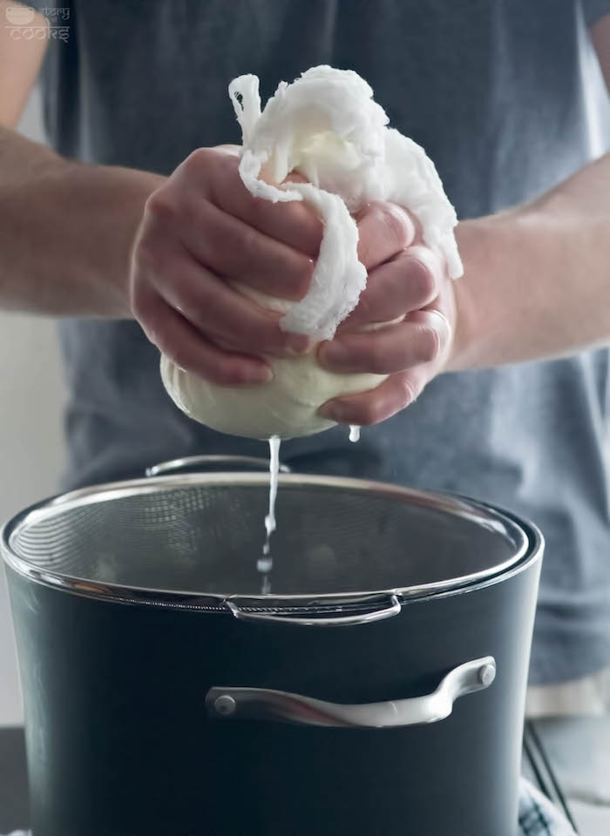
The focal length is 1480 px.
the bundle of cheesecloth near (334, 189) estimated length ... 0.160 metres
sensor-to-bundle of cheesecloth near (334, 189) distance ... 0.640 metres
the bundle of cheesecloth near (334, 189) width estimate ... 0.100 metres
